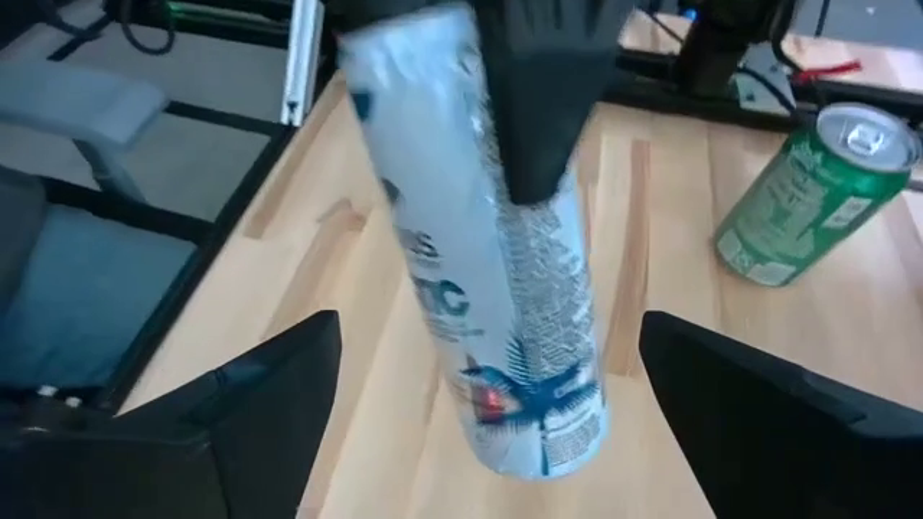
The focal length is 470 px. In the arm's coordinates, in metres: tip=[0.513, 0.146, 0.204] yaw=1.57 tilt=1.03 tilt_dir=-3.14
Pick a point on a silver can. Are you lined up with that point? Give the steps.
Silver can: pixel (496, 274)
Spot straight below the gripper: (492, 416)
Offset right in the picture ≈ -0.001 m
Offset up in the picture ≈ 0.022 m
Picture right, in the arm's axes = (cos(yaw), sin(yaw)) = (cos(1.57), sin(1.57)) = (0.001, 1.000)
Picture up, in the arm's axes = (-sin(yaw), cos(yaw)) = (-1.000, 0.001)
Move = offset right * picture right + offset up * picture up = -0.001 * (0.001, 1.000) + 0.022 * (-1.000, 0.001) = (-0.022, -0.001) m
New position = tip + move = (0.513, 0.146) + (-0.022, -0.001) = (0.491, 0.145) m
Length of the move = sqrt((-0.022)^2 + (-0.001)^2) = 0.022 m
Lined up (within 0.02 m)? 0.022 >= 0.02, so no
